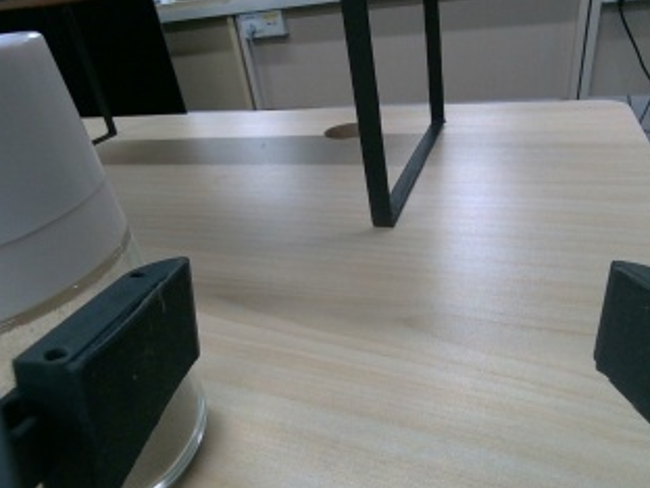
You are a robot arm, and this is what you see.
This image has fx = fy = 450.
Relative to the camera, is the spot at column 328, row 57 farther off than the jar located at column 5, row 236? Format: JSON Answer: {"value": true}
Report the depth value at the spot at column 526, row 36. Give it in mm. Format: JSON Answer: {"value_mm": 1248}
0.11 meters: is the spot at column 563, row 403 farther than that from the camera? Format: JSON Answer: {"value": true}
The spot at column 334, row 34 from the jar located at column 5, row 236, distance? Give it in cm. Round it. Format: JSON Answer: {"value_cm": 151}
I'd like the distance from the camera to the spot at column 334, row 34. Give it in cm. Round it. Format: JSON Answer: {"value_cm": 145}
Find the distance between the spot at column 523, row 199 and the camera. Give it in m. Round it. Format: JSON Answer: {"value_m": 0.28}
